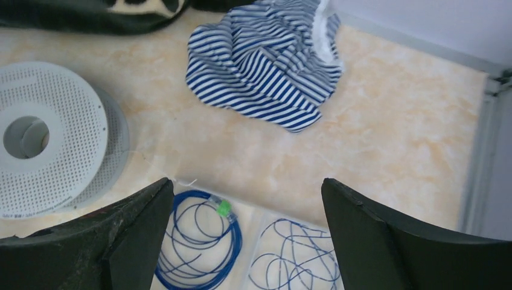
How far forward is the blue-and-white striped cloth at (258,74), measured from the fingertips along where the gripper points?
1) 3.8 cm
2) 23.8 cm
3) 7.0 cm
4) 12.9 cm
2

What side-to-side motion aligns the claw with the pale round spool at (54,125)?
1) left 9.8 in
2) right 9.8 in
1

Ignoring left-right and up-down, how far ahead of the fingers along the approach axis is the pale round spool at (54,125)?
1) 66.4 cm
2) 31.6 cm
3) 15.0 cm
3

